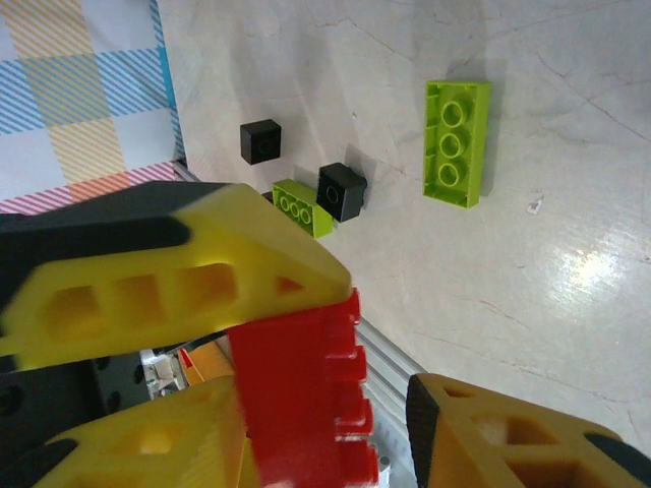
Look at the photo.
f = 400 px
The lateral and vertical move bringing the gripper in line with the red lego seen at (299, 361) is 0.6 cm left and 1.7 cm up.
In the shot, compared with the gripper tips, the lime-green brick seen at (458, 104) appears higher.
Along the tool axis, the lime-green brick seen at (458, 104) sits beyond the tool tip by 14.0 cm.
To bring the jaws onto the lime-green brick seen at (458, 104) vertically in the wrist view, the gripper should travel 4.8 cm up.
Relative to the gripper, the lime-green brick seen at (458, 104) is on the right.
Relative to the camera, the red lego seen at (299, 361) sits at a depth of 7.9 cm.
